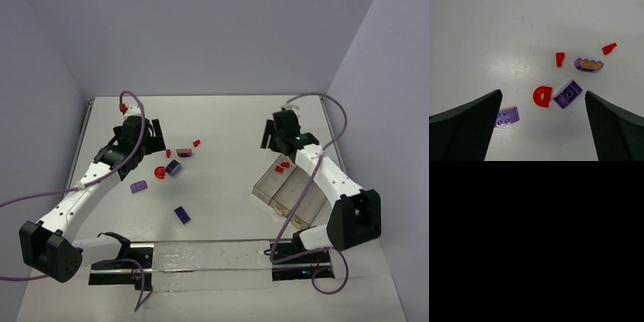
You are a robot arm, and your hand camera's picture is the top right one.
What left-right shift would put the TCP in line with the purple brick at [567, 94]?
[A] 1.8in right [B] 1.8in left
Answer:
[A]
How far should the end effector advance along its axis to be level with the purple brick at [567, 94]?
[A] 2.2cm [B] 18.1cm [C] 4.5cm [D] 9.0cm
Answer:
[D]
